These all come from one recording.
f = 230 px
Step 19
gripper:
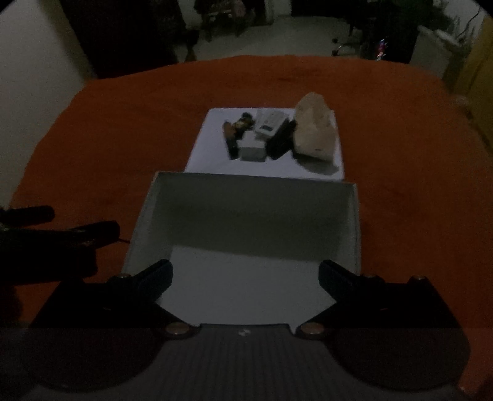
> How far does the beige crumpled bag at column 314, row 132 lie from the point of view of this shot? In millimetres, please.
461 mm
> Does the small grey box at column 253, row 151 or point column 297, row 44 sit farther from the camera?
Point column 297, row 44
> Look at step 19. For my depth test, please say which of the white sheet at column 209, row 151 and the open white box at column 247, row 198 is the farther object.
The white sheet
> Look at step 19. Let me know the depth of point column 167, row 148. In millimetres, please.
575 mm
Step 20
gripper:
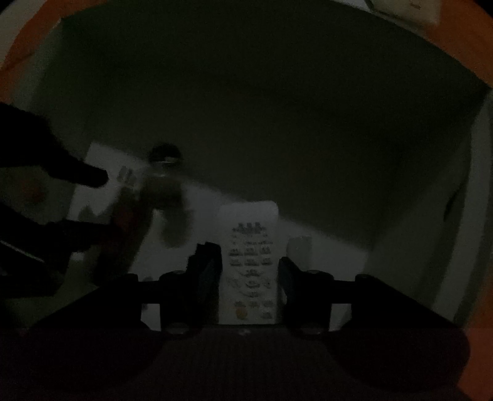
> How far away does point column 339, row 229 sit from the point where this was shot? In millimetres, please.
182 mm
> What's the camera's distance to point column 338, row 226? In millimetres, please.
182 mm
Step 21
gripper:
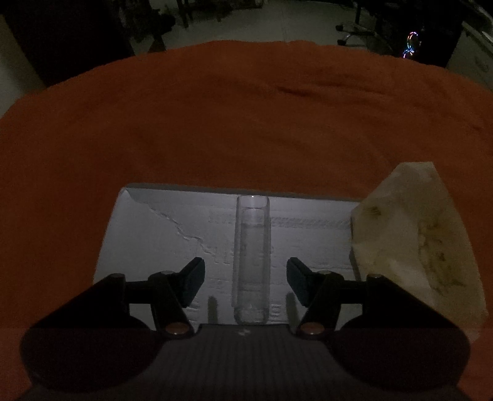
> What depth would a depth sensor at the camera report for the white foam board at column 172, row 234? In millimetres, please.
199 mm
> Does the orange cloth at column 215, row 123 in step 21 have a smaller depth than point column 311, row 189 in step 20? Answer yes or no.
No
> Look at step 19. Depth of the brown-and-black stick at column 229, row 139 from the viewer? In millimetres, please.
517 mm
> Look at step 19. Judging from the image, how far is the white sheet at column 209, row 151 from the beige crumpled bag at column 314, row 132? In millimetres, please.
243 mm
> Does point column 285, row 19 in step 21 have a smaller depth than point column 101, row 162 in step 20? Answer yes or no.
No
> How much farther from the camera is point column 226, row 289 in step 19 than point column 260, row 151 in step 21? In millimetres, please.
138 mm
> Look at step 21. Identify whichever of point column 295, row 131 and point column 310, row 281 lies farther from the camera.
Point column 295, row 131
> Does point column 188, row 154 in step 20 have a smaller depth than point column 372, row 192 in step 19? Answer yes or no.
Yes
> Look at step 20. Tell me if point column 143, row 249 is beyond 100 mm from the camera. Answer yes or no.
Yes
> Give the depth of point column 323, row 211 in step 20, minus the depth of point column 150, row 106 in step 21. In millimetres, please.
-127 mm
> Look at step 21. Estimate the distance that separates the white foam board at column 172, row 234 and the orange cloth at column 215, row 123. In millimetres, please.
161 mm
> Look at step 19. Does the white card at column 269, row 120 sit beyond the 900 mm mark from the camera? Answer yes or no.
No
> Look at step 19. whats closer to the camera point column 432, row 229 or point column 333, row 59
Point column 432, row 229
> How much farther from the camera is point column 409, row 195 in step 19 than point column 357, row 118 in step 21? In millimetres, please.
165 mm
